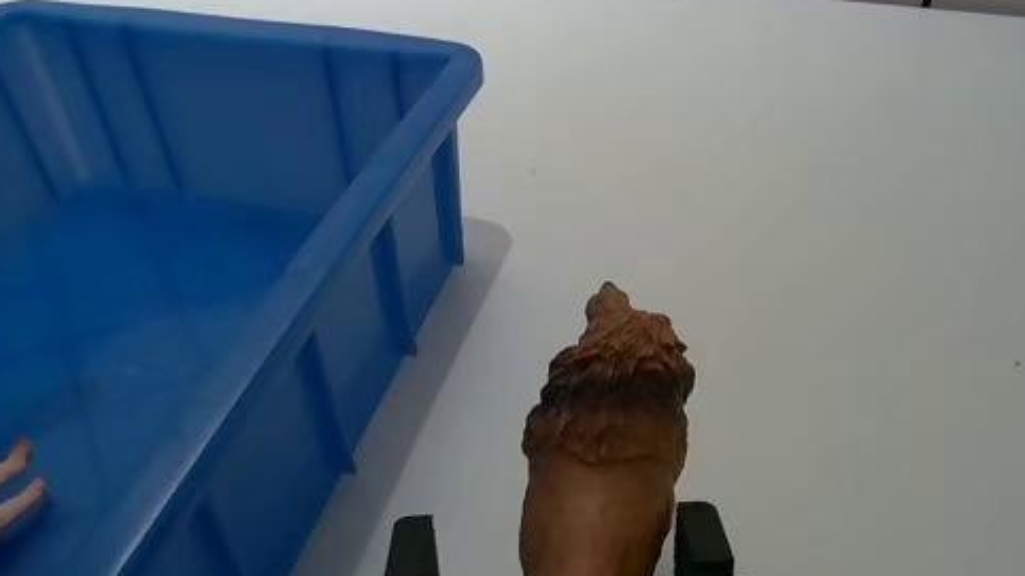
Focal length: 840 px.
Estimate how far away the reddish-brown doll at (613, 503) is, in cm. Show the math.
True size ≈ 2.9 cm
Endpoints: (526, 494), (672, 510)
Size in pixels = √((672 - 526)² + (510 - 494)²) = 147 px
Depth = focal length · true size / size in pixels = 840 · 2.9 / 147 = 16.6 cm
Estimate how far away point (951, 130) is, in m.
0.362
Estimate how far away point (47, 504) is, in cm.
21.7
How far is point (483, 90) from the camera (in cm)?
39.1
